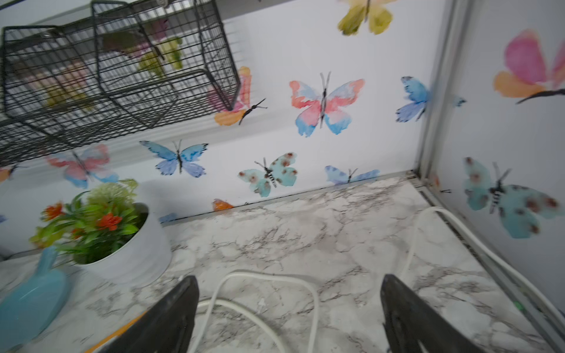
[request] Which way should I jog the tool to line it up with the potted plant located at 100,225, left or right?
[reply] left
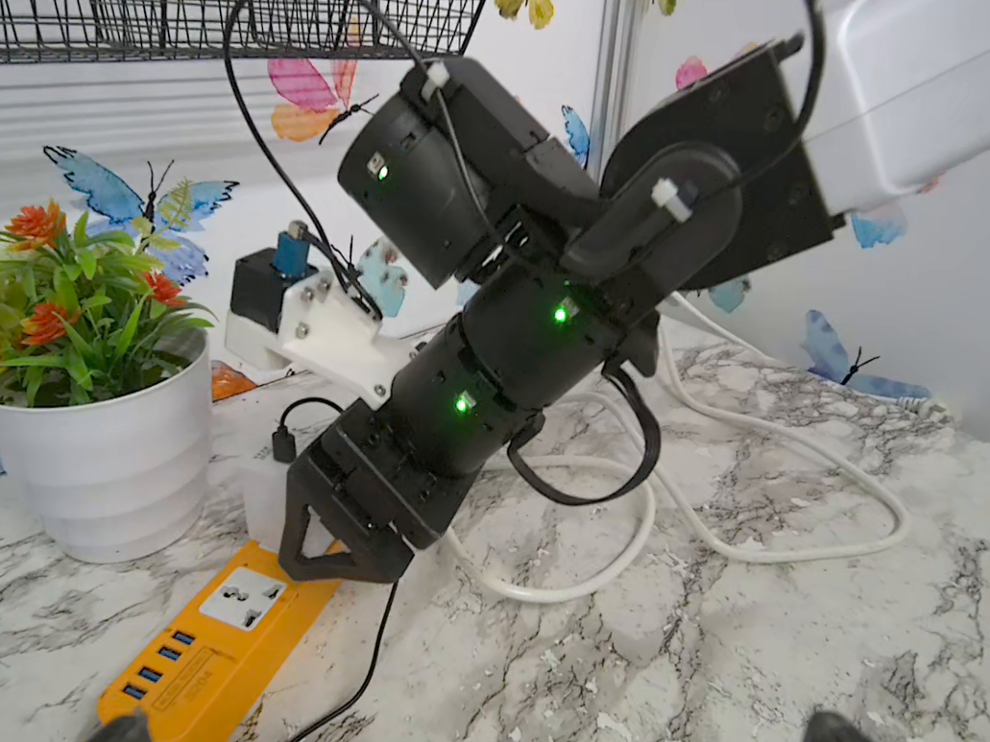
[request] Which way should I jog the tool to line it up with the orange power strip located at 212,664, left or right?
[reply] left
